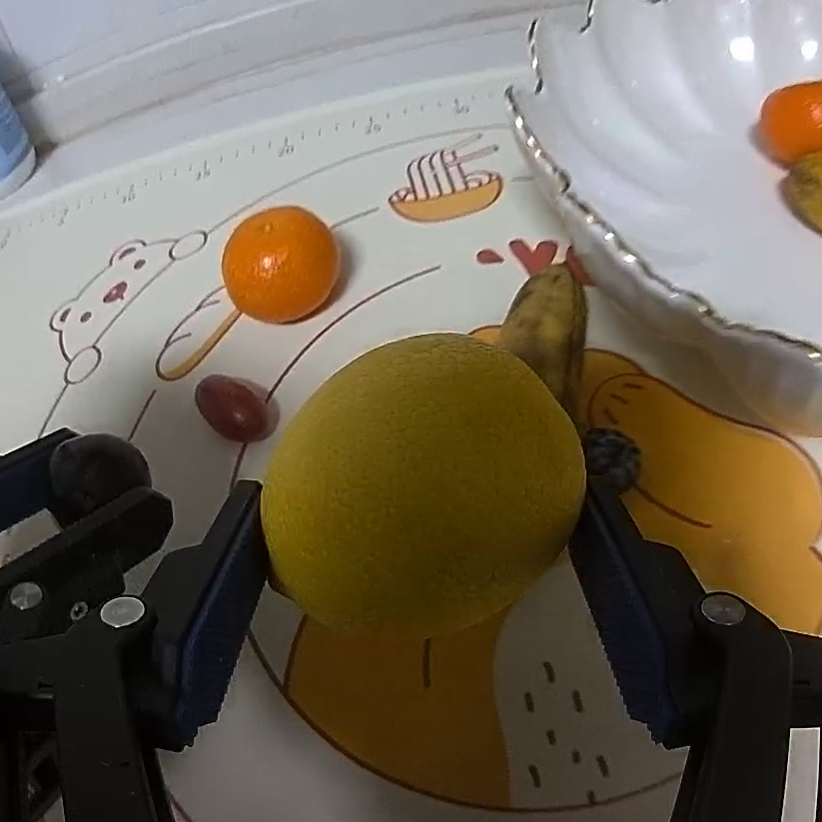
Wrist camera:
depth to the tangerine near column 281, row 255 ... 8.5 inches
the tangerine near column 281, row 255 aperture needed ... 1.8 inches
